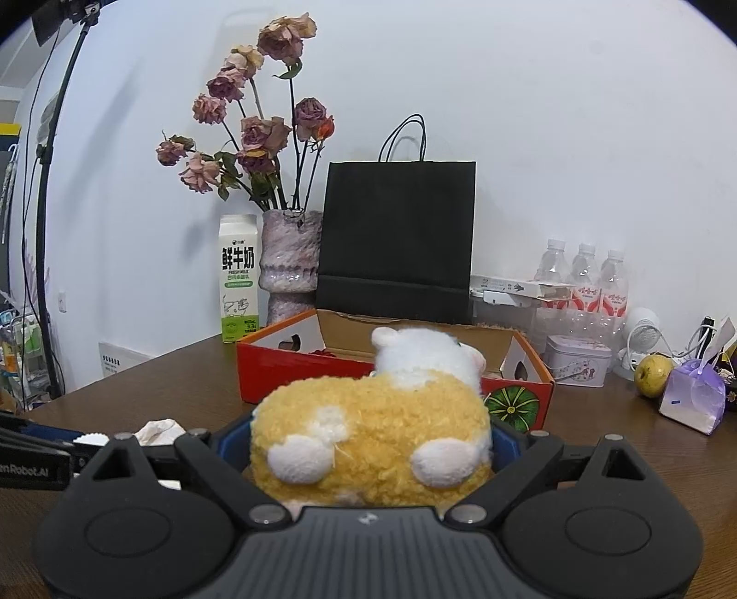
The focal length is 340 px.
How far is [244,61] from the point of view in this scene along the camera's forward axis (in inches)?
16.51

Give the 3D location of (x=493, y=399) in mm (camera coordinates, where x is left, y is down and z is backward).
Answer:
(-113, 61, -295)

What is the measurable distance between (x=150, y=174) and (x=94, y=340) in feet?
2.240

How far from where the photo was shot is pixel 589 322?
20.21 inches

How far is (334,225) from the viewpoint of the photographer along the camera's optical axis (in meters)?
0.551

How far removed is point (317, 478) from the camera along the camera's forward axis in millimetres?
91

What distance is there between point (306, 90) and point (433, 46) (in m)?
0.295

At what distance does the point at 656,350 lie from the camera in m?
0.476

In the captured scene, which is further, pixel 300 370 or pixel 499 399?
pixel 300 370

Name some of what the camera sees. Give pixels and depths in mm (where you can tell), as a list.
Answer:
- open red cardboard box (295, 368): 337 mm
- tin (578, 367): 456 mm
- yellow fruit (655, 375): 380 mm
- purple packet (693, 398)

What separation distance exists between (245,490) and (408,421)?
0.053 metres

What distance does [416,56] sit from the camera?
0.533 m

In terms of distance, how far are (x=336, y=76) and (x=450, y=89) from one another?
0.250 meters

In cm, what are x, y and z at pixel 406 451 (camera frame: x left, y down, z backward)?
(-1.1, 3.4, -9.5)

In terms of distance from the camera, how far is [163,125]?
2.408 feet

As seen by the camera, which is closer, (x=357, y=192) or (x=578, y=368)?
(x=578, y=368)

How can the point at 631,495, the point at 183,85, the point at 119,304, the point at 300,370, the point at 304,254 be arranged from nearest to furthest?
the point at 631,495 → the point at 300,370 → the point at 304,254 → the point at 183,85 → the point at 119,304

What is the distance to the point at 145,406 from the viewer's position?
0.329 metres
